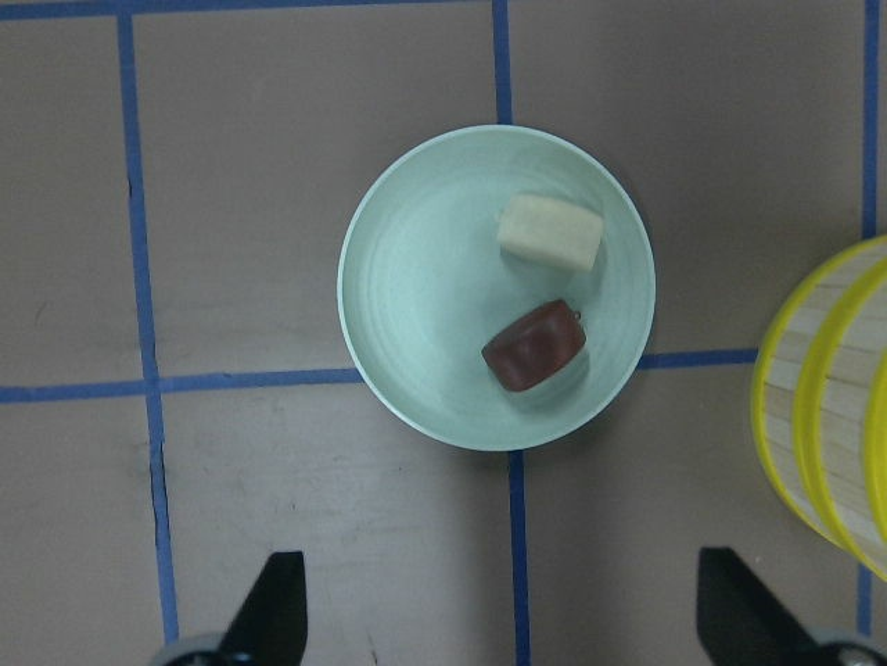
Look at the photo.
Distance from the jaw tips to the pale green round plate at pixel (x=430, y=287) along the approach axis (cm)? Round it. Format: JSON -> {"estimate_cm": 27}
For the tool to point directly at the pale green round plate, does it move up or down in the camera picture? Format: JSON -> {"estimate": "up"}
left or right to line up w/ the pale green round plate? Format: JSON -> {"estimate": "left"}
